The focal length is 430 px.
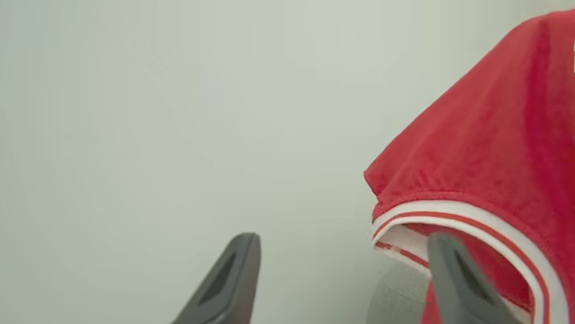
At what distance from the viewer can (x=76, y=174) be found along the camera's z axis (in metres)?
0.62

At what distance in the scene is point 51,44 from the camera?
60.4 centimetres

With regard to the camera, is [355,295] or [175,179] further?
[355,295]

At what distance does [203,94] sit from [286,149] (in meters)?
0.18

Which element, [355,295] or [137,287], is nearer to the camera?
[137,287]

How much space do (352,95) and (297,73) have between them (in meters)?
0.14

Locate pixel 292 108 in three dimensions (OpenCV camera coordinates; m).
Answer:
(0.014, -0.096, 0.801)

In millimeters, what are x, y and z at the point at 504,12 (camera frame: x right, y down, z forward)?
(618, -429, 1174)

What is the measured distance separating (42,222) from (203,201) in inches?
8.76

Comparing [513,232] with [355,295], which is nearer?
[513,232]

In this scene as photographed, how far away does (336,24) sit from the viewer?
0.84 meters

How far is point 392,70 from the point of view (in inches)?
36.89

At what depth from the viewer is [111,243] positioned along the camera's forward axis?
647 millimetres

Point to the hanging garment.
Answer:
[537,171]

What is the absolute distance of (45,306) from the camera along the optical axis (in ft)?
1.98

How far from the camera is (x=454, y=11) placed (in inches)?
41.19

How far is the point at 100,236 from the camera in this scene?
2.098 ft

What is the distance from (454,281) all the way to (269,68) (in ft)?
2.34
